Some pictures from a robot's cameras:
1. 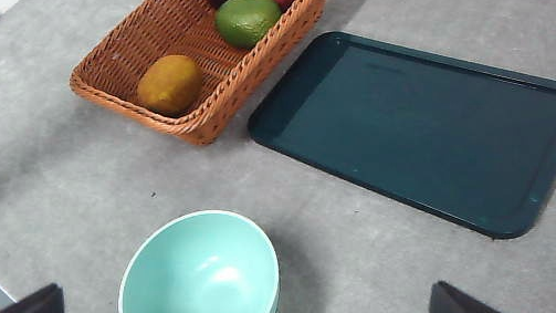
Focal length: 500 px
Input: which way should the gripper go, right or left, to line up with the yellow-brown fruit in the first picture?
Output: Left
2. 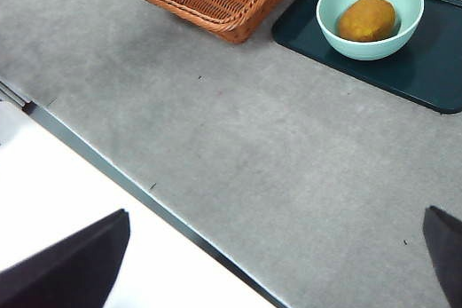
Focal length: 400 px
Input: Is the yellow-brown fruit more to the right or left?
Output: Right
